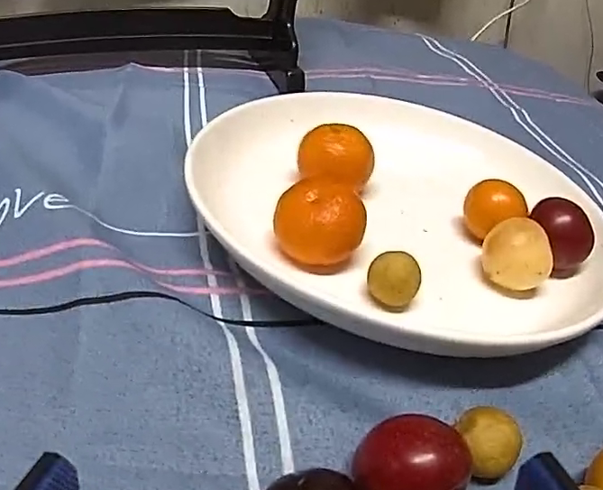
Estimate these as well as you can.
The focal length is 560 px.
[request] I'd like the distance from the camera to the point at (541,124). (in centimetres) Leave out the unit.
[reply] 50.0
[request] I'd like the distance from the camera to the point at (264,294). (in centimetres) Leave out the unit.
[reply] 25.6
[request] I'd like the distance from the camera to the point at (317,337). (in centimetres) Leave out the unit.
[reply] 23.9
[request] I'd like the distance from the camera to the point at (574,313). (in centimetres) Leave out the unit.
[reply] 25.4
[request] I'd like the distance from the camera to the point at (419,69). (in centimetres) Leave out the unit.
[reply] 57.4
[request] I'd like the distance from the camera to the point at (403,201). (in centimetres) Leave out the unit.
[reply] 34.0
